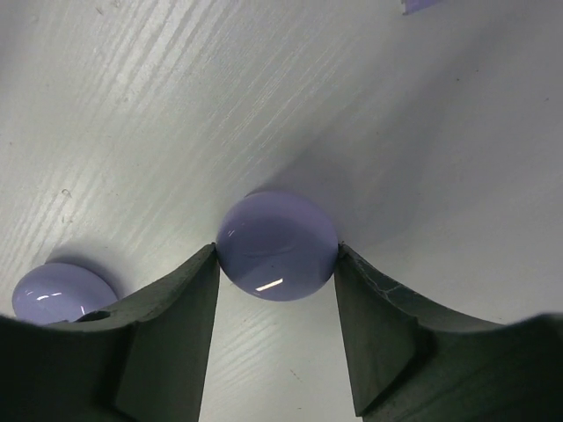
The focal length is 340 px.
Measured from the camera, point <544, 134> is 11.7 cm away.
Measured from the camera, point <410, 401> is 7.0 cm away.
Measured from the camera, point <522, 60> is 10.6 cm away.
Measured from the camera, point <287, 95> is 11.9 cm away.
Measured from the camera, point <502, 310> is 15.9 cm away.
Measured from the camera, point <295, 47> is 11.1 cm away.
